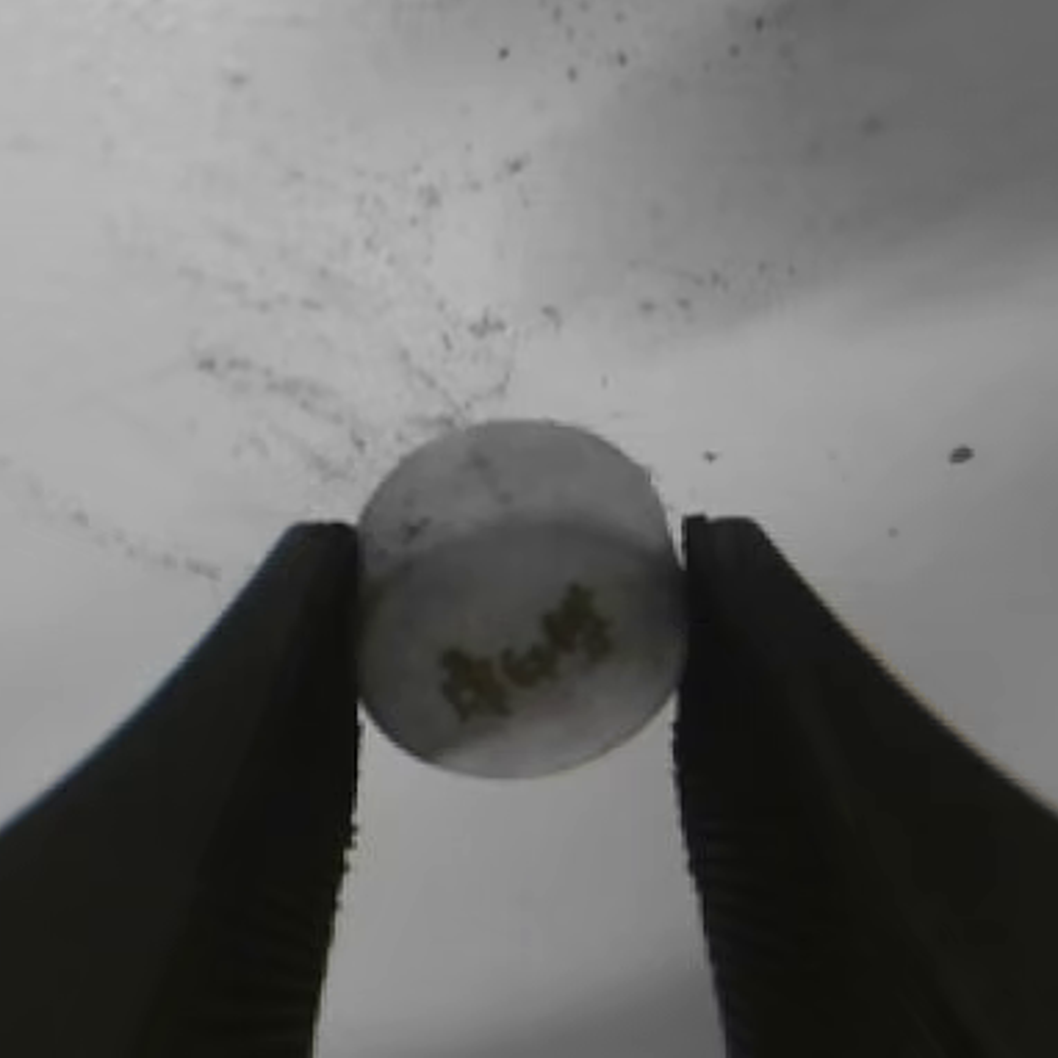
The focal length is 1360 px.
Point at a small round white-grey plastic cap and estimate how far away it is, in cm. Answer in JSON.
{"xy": [524, 632], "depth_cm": 11.4}
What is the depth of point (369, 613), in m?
0.113
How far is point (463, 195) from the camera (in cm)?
15.6
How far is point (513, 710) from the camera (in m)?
0.117
